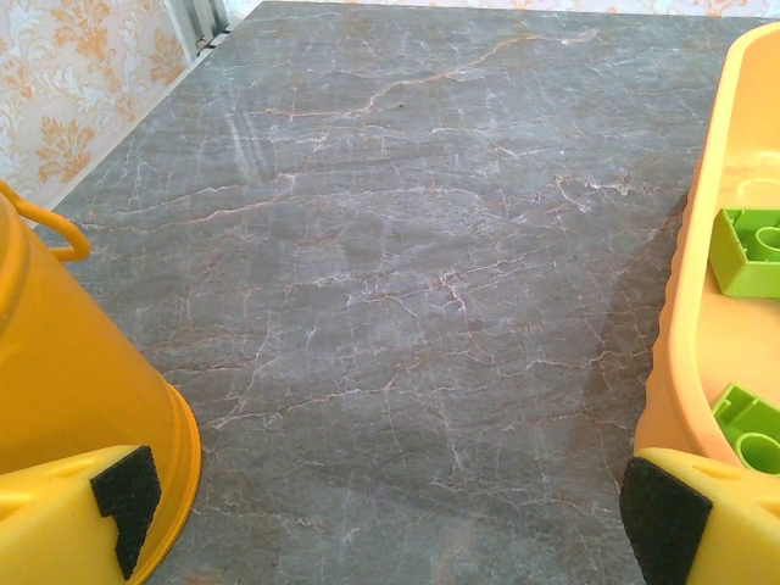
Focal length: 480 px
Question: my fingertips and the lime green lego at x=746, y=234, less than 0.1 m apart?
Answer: No

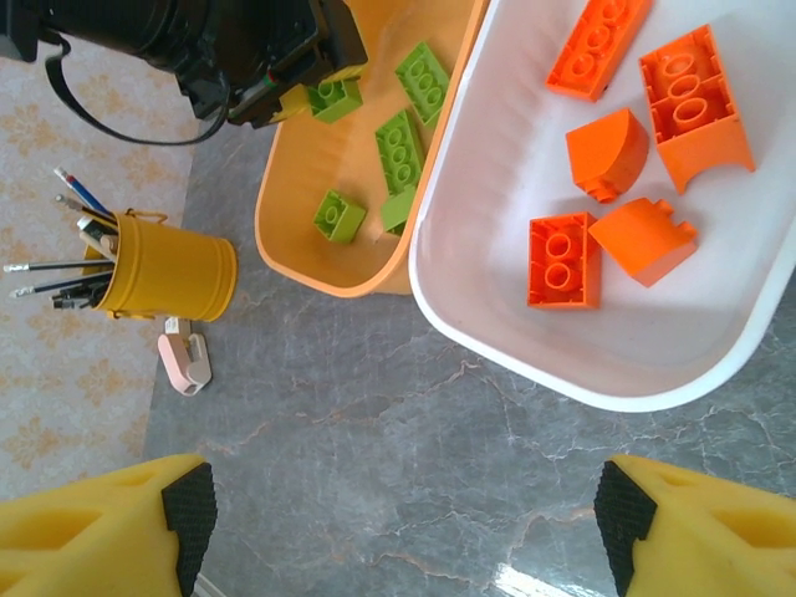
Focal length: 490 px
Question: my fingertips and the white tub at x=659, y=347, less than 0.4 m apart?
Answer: Yes

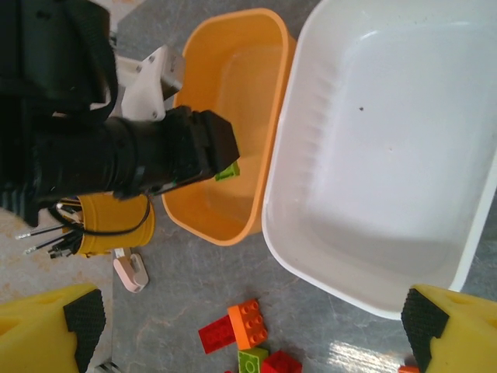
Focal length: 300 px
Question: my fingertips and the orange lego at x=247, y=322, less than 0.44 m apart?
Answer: Yes

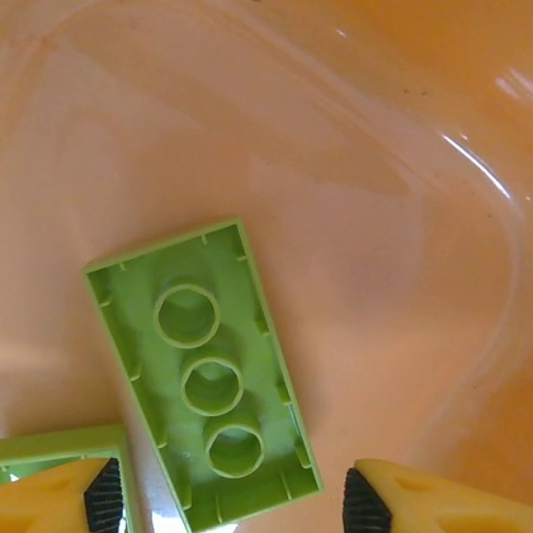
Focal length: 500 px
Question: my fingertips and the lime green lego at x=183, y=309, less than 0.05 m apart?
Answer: Yes

